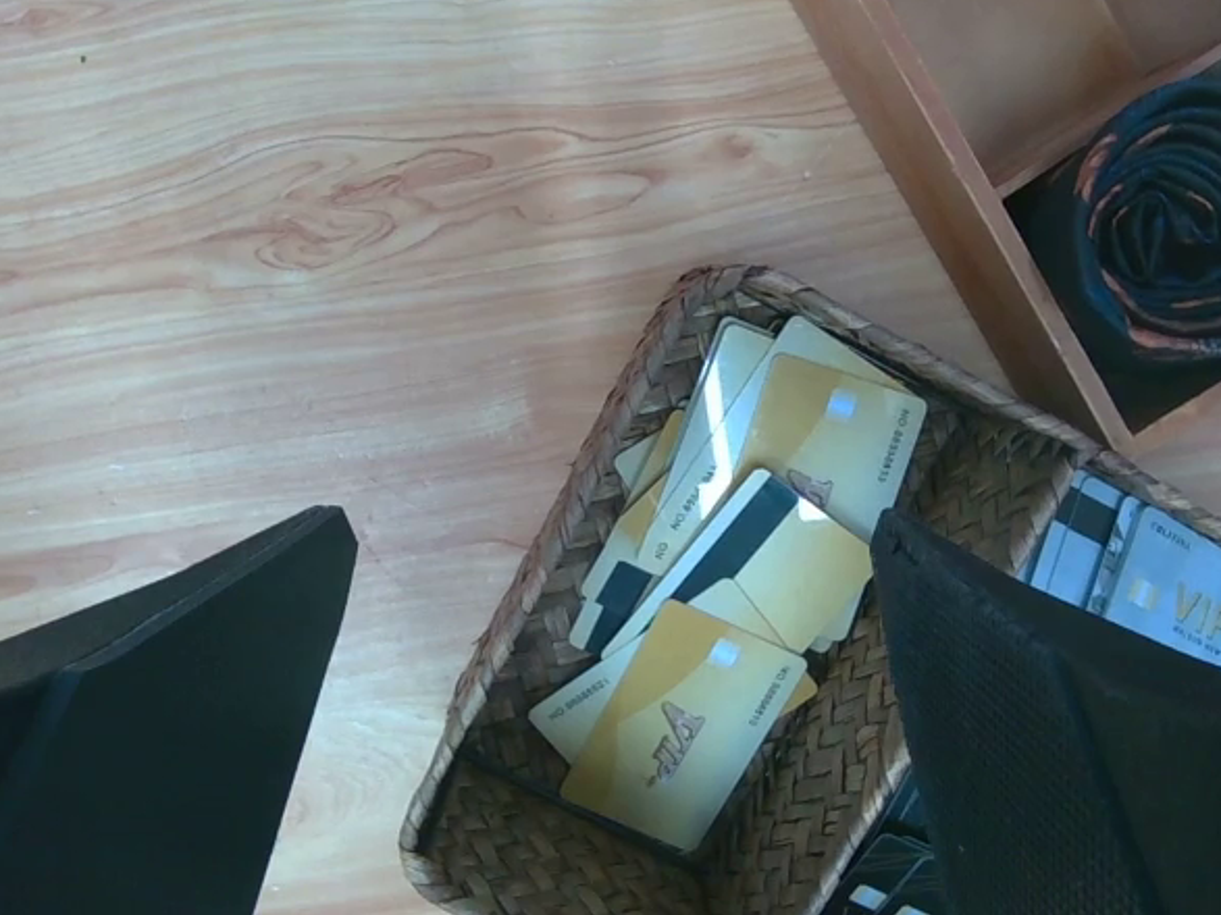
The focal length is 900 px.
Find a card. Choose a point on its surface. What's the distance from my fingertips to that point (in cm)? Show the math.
Where the fingertips would meet: pixel (599, 531), depth ≈ 14.9 cm
Card: pixel (708, 683), depth ≈ 30.2 cm
Ahead = object depth - fingertip depth = 30.2 - 14.9 = 15.3 cm
Right of the fingertips ≈ 3.0 cm
Down from the fingertips ≈ 7.2 cm
Total distance = √(ahead² + right² + down²) = √(15.3² + 3.0² + 7.2²) = 17.2 cm
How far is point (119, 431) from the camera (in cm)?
29.8
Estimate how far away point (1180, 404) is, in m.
0.263
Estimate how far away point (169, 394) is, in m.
0.297
